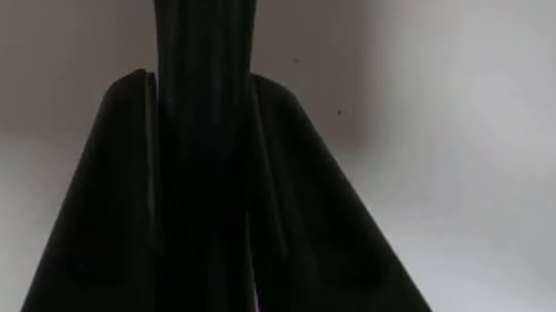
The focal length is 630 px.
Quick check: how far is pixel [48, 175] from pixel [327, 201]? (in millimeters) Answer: 81 millimeters
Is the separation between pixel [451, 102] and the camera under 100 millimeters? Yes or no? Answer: no
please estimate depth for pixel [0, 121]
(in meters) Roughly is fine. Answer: 0.14 meters
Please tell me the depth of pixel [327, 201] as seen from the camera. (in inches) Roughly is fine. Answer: 4 inches
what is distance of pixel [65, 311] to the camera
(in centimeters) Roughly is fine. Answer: 7 centimeters
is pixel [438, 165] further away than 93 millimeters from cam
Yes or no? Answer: yes
